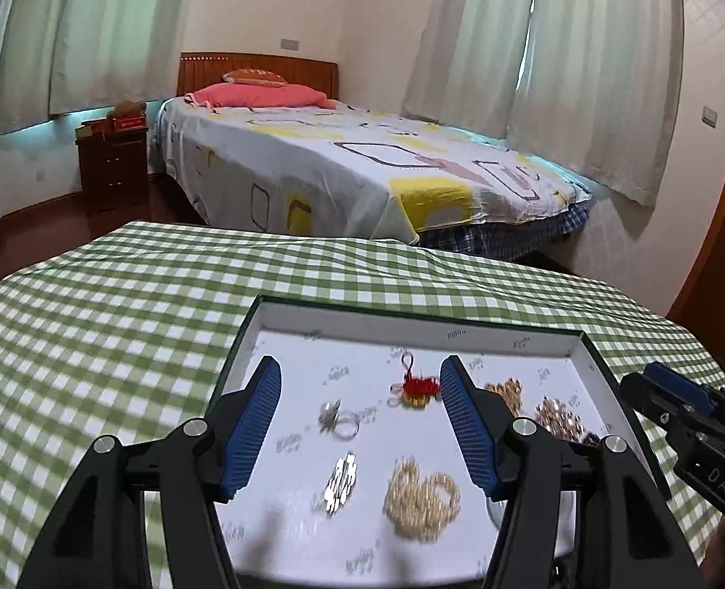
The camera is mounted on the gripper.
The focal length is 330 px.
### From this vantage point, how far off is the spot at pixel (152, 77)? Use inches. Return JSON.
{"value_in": 56.6}

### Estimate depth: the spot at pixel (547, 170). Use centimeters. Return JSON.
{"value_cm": 135.6}

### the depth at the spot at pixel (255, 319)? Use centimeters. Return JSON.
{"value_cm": 26.6}

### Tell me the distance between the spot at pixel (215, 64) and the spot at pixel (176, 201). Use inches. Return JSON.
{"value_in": 41.1}

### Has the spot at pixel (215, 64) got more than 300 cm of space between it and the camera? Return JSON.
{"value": false}

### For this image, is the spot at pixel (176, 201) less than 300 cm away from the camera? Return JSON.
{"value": true}

